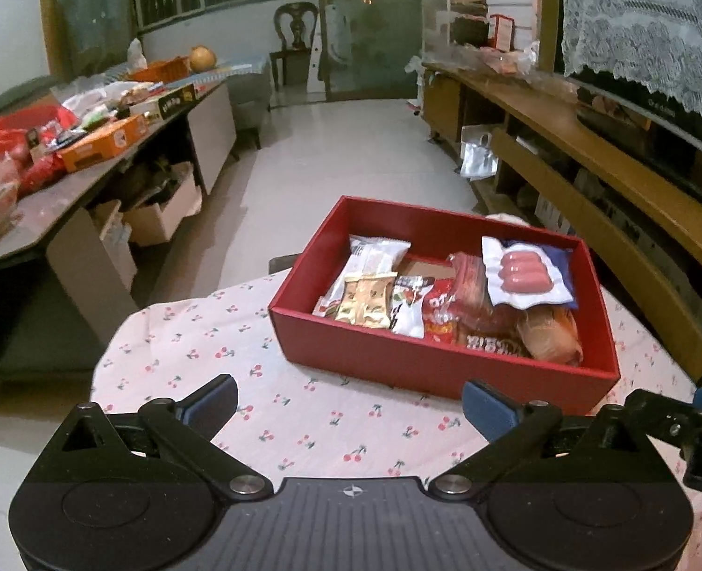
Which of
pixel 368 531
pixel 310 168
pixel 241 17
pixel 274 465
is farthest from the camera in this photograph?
pixel 241 17

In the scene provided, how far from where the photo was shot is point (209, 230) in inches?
40.34

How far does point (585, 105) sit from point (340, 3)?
2047 millimetres

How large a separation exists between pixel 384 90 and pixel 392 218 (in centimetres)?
240.1

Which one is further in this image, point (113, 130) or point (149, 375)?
point (113, 130)

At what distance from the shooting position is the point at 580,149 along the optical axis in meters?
0.432

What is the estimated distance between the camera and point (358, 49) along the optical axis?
215.1 centimetres

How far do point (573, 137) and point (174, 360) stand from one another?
684 mm

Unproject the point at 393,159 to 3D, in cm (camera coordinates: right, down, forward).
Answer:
(17.7, -52.4, 137.7)

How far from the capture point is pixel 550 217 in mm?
697

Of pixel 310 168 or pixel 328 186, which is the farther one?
pixel 310 168

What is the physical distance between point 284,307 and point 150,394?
15.8 centimetres

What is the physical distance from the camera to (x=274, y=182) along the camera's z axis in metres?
1.257

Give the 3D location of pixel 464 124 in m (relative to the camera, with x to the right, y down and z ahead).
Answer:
(0.404, -0.580, 1.114)

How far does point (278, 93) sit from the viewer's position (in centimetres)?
266.7

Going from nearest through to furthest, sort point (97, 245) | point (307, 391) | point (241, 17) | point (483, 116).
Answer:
1. point (307, 391)
2. point (97, 245)
3. point (483, 116)
4. point (241, 17)

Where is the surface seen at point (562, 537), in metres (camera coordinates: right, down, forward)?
(0.035, 0.041, 0.038)

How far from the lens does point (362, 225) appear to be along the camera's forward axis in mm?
406

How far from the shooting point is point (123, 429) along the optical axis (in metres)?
0.076

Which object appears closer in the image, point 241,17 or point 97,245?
point 97,245

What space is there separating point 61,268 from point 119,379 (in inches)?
7.33

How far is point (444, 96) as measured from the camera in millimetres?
1182

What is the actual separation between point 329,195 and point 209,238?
41.6 cm
